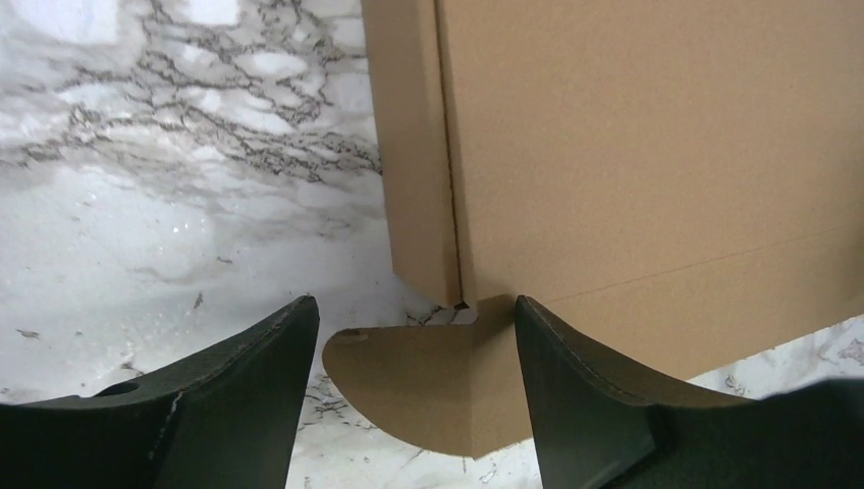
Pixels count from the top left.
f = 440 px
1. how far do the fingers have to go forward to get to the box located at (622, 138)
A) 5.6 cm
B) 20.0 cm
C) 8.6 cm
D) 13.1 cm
A
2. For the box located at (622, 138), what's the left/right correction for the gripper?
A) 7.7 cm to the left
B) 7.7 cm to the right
B
